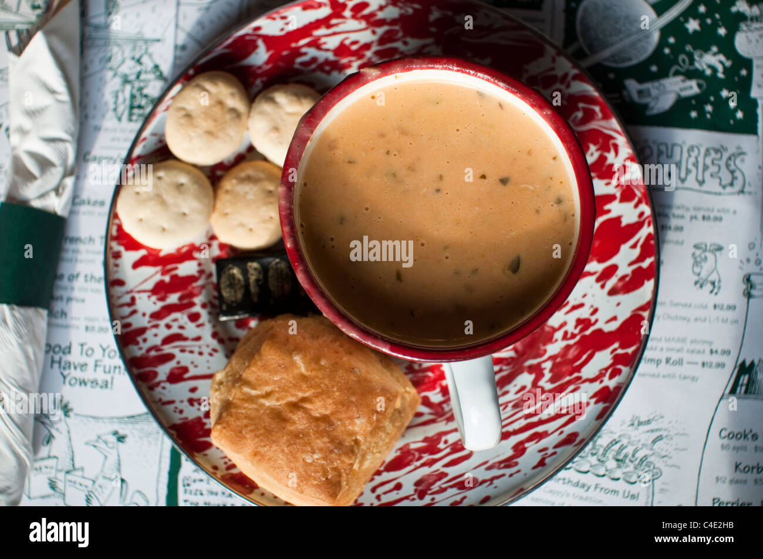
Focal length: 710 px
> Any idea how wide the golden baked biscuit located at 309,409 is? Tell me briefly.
Best guess: 0.067 m.
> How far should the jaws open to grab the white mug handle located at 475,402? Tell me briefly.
0.014 m wide.
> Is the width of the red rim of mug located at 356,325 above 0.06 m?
Yes.
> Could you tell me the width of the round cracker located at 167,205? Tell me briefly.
Maybe 0.036 m.
